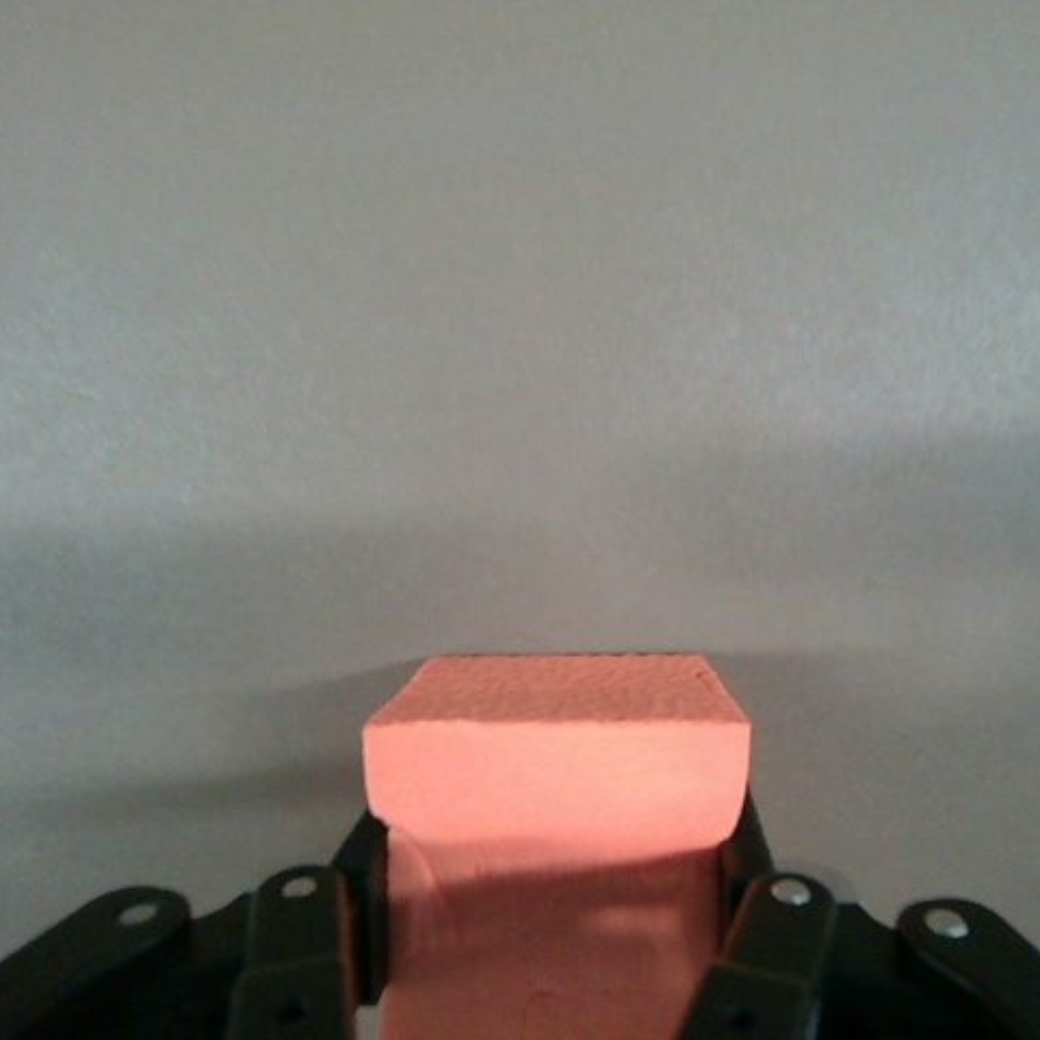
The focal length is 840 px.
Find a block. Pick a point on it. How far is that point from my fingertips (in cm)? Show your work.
Where the fingertips would meet: at (567, 846), depth: about 16.4 cm
Block: at (557, 796), depth: about 13.0 cm
Ahead = object depth - fingertip depth = 13.0 - 16.4 = -3.4 cm
Right of the fingertips: about 0.1 cm
Down from the fingertips: about -2.1 cm
Straight-line distance = sqrt(ahead^2 + right^2 + down^2) = sqrt((-3.4)^2 + 0.1^2 + (-2.1)^2) = 4.0 cm
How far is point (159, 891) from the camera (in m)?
0.11
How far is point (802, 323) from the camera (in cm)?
18.2
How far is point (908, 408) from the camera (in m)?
0.18
